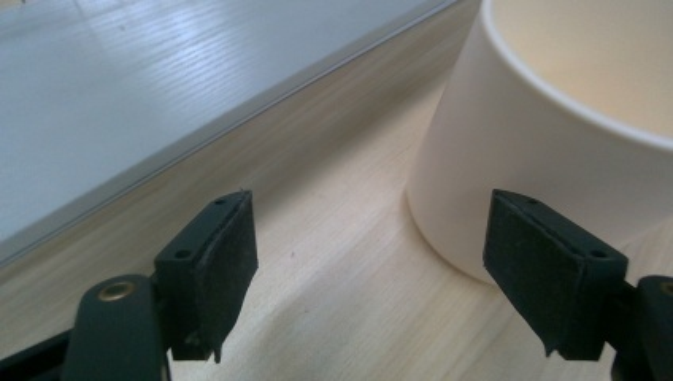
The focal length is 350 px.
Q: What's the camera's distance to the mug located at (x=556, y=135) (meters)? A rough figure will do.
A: Approx. 0.08 m
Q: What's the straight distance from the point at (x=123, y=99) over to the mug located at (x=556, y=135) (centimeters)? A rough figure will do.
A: Approx. 18 cm
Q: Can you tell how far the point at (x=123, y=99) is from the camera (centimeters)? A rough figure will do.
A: Approx. 17 cm
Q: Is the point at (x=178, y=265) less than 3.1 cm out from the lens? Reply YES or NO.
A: NO
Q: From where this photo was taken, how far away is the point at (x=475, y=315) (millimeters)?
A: Approx. 138 mm
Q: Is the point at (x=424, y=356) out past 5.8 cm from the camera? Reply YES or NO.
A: YES
